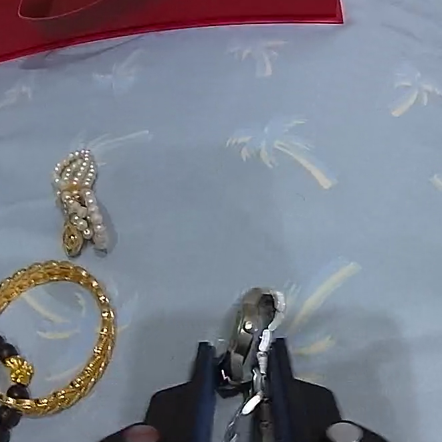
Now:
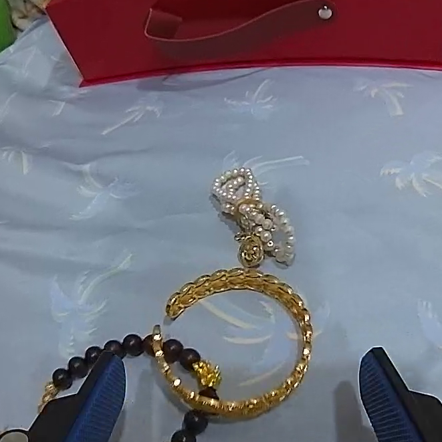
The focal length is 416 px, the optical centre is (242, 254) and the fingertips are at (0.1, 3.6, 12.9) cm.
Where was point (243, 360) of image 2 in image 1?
[50, 355]
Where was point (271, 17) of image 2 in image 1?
out of view
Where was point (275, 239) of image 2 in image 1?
[91, 227]
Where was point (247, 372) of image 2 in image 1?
[53, 367]
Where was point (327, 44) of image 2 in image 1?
[207, 4]
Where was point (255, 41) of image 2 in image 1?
[127, 9]
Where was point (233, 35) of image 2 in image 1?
[101, 5]
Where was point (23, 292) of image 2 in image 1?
out of view
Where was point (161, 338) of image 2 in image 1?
out of view
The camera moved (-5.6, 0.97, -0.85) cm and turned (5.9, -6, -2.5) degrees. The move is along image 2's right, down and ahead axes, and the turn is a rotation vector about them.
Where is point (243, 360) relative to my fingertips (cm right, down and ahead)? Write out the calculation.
Same point in image 1: (50, 355)
Lens distortion: too large to triangulate
Depth by eye ≈ 14.5 cm
Right of the camera = (x − centre x) × depth ÷ focal length = (243 − 242) × 14.5 ÷ 416 = 0.0 cm
Down from the camera = (y − centre y) × depth ÷ focal length = (360 − 254) × 14.5 ÷ 416 = 3.7 cm
Offset = (right, down, depth) − fingertips = (0.0, 3.7, 14.5) − (0.1, 3.6, 12.9) = (-0.1, 0.1, 1.6) cm
Would the fingertips close on that exact spot? maybe
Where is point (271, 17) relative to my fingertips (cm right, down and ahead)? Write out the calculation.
Same point in image 1: out of view, so can't triangulate
Depth by eye ≈ 25.7 cm
Right of the camera ≈ 2.0 cm
Down from the camera ≈ -16.7 cm
Offset = (right, down, depth) − fingertips = (2.0, -16.7, 25.7) − (0.1, 3.6, 12.9) = (1.9, -20.3, 12.8) cm
Would the fingertips close on that exact spot? no
